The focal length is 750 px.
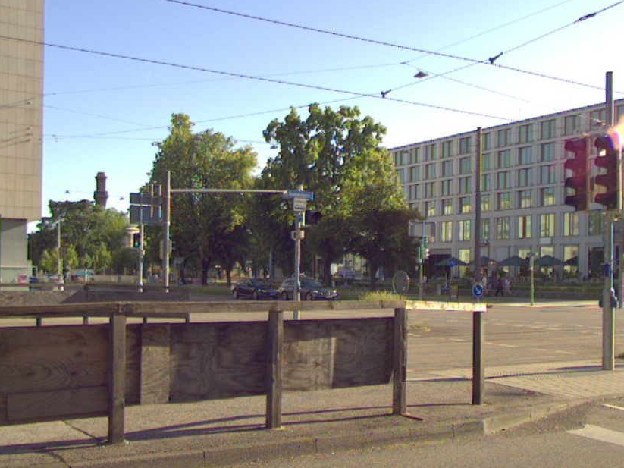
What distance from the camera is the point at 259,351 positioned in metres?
6.47

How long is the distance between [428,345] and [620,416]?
23.8ft

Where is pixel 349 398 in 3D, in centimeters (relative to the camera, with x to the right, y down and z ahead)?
(41, 172, 811)

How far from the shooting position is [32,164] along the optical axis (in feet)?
126

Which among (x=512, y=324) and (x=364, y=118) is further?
(x=364, y=118)

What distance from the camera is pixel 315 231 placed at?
67.1 meters

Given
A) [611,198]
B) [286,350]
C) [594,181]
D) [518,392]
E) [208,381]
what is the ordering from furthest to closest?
1. [594,181]
2. [611,198]
3. [518,392]
4. [286,350]
5. [208,381]

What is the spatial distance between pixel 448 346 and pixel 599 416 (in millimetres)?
7142

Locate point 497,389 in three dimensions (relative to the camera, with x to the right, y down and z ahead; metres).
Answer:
(2.24, 1.82, 9.15)

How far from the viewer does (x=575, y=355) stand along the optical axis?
1316 centimetres

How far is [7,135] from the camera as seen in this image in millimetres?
37732

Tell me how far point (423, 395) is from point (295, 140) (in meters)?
59.0

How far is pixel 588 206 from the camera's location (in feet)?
37.9

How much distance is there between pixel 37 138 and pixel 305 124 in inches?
1326

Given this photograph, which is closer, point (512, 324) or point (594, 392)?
point (594, 392)

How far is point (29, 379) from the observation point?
5.31 metres

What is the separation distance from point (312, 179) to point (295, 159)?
2.28 m

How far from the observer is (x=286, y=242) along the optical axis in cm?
7214

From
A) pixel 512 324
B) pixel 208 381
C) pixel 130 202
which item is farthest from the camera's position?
pixel 130 202

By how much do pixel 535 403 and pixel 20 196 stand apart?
34923 mm

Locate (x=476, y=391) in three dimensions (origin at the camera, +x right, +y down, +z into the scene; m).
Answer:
(1.77, 1.66, 8.17)

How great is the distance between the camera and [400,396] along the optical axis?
8.14 meters

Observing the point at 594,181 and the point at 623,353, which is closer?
the point at 594,181
